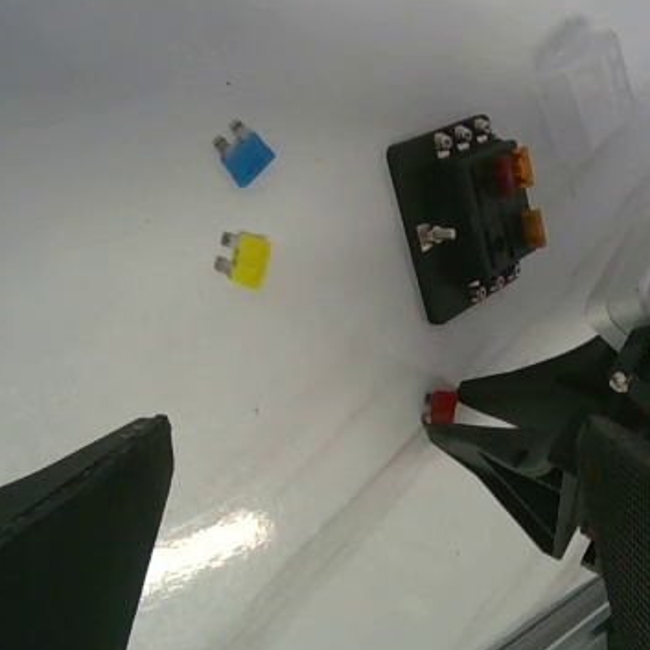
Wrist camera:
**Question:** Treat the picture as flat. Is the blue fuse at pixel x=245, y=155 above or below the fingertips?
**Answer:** Above.

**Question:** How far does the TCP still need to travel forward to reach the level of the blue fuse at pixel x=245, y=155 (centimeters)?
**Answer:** Around 14.0 cm.

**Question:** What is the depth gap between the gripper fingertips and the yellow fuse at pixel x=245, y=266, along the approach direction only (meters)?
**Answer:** Around 0.111 m.

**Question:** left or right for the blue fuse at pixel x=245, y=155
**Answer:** Left.

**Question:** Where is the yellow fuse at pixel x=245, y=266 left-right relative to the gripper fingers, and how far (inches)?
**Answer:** Left by 1.6 in.

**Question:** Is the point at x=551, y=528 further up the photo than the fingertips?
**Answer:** No.

